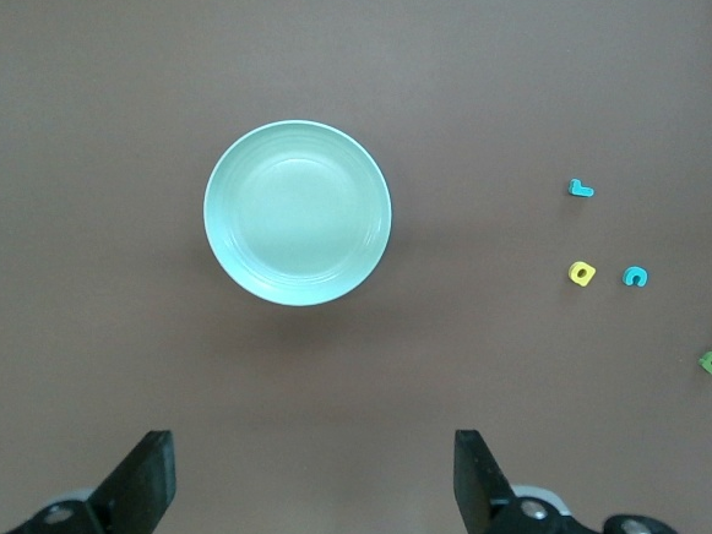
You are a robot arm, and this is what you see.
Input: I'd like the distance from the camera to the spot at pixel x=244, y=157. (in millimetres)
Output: 495
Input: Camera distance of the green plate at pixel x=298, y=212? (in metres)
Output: 0.522
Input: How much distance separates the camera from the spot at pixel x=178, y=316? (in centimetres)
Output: 55.0
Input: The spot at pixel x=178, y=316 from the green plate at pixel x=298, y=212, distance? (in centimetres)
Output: 18.8
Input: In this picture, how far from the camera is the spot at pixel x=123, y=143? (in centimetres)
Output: 50.0
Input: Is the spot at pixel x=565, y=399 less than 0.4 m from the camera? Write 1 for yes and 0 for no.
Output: 0
